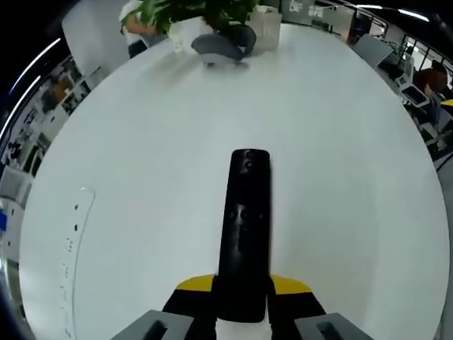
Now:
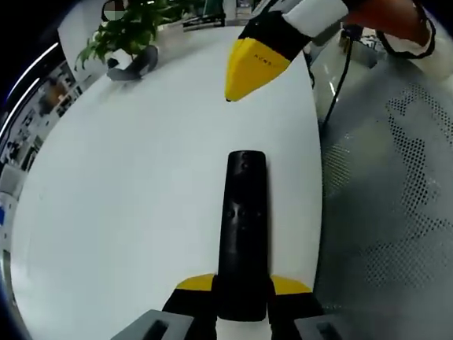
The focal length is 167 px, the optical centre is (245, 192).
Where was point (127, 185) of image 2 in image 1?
[375, 231]
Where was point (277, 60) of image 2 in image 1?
moved
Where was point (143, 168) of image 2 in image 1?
[382, 210]
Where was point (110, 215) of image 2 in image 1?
[368, 270]
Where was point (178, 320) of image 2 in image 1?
on the gripper
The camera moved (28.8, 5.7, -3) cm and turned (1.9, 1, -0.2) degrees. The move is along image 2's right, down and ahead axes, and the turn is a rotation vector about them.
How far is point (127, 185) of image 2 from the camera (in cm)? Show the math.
In image 1: (375, 231)
Lens distortion: too large to triangulate
Estimated depth ~ 17.0 cm
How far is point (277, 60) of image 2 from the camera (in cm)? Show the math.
In image 1: it moved, so can't triangulate
Estimated depth ~ 6.3 cm
